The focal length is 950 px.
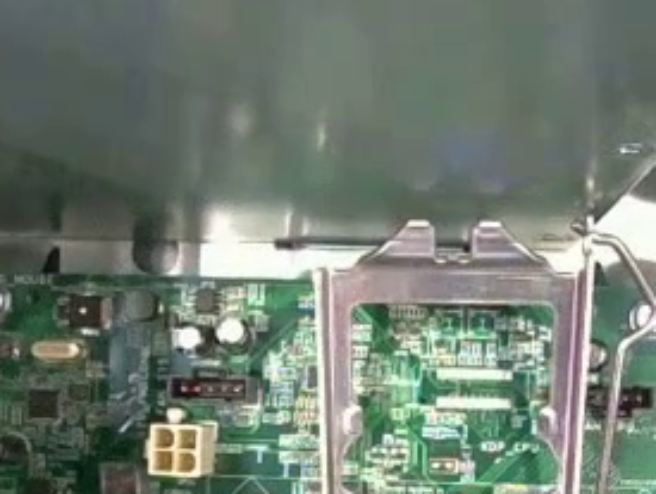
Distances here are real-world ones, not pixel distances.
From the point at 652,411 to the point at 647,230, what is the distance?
3.9 centimetres

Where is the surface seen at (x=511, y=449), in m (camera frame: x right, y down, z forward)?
(0.036, 0.040, 0.182)

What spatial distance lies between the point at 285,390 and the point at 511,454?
47 mm

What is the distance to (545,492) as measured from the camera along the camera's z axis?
0.18 m

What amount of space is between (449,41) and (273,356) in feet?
0.36

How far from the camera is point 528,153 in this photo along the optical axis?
127 mm

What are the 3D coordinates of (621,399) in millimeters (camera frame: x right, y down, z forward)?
(56, 29, 175)

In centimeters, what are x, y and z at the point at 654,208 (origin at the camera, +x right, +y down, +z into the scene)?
(6.9, -0.8, 19.6)

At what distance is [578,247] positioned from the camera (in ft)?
0.64

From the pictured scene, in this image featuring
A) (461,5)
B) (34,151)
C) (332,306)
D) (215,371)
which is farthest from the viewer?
(215,371)

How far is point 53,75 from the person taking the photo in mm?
107

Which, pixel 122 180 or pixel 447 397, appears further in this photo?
pixel 447 397

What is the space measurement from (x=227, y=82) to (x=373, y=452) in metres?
0.10

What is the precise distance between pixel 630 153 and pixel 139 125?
63mm

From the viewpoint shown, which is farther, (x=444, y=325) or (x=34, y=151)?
(x=444, y=325)

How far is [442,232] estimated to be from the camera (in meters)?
0.18

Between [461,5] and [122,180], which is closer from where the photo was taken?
[461,5]

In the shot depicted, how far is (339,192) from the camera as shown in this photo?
0.504ft

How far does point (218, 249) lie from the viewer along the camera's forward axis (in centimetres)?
20.0

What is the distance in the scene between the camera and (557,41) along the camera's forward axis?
0.295 ft

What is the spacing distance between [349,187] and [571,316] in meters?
0.05

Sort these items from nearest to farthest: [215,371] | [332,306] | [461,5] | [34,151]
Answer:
[461,5]
[34,151]
[332,306]
[215,371]

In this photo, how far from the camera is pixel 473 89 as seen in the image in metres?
0.10
